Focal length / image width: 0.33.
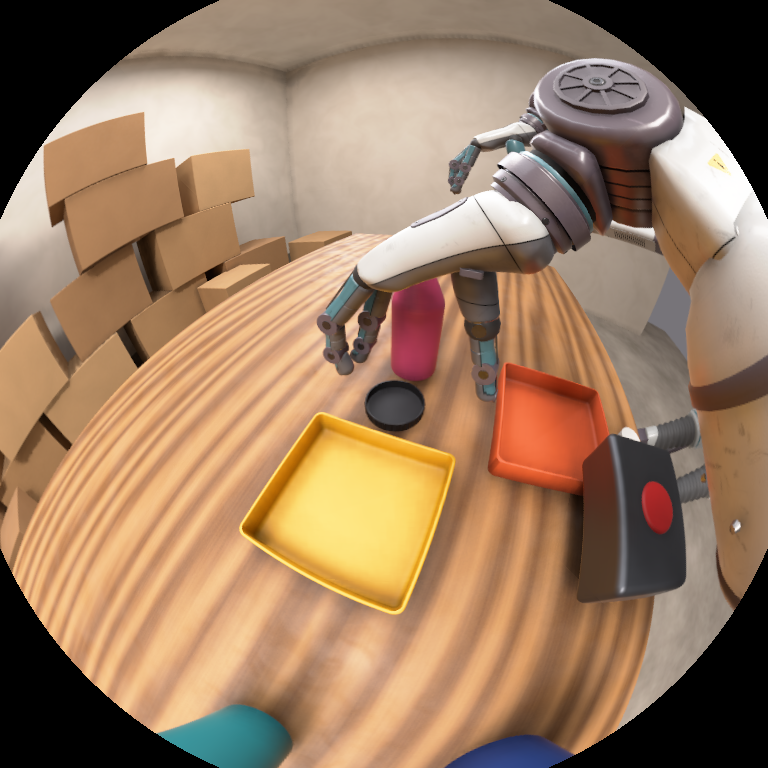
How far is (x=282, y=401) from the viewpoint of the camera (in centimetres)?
29.3

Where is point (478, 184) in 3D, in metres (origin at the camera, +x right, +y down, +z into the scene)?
(0.957, -2.019, 1.858)

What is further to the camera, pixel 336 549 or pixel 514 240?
pixel 336 549

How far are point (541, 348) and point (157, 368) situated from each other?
71.3 centimetres

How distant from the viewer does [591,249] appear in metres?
1.743

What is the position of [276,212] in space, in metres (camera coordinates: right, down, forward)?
(-1.368, -2.183, 2.481)

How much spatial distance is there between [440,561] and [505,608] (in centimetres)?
7.4

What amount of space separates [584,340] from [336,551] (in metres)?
0.554

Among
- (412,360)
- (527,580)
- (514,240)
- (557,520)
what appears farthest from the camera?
(412,360)

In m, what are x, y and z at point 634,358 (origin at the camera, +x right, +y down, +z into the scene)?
(2.493, -0.254, 1.608)

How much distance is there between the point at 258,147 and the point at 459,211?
3420mm

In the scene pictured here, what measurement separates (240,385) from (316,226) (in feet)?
11.028

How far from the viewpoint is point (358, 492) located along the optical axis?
0.209 meters

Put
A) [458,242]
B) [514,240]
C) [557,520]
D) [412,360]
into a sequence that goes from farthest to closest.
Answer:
[412,360]
[557,520]
[458,242]
[514,240]

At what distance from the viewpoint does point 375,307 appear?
21.7 cm

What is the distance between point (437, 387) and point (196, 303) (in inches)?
74.79

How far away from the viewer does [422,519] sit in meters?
0.190

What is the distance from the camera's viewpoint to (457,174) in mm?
344

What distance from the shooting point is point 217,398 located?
0.970 ft

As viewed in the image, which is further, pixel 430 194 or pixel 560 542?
pixel 430 194

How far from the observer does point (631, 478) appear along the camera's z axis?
0.385ft

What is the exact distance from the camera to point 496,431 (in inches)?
9.24
